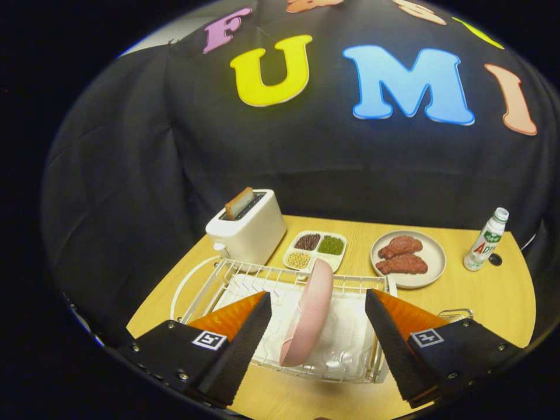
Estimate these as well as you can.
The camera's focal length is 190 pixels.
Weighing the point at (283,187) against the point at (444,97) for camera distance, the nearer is the point at (444,97).
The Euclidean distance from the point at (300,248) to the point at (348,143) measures 37.2 centimetres.
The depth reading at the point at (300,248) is 52.3 centimetres.
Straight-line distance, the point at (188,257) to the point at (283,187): 45.5 centimetres.
